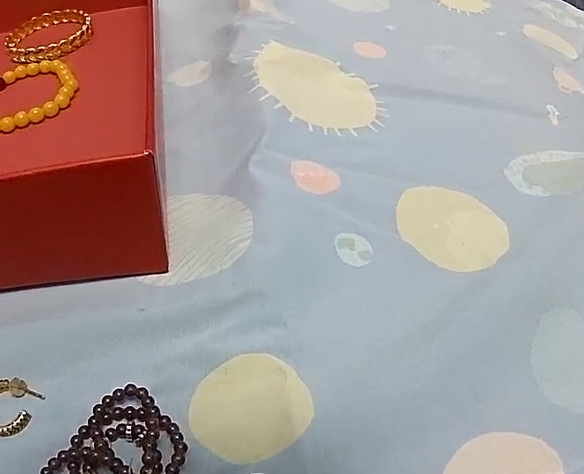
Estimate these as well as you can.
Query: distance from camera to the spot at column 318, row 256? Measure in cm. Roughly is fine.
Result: 17 cm
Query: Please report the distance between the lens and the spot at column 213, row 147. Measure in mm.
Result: 209 mm
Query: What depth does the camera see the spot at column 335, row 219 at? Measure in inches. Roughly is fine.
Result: 7 in
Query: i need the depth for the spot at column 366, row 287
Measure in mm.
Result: 169 mm
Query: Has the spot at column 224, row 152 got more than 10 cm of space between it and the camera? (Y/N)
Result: Y
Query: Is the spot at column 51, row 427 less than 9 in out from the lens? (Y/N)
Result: Y
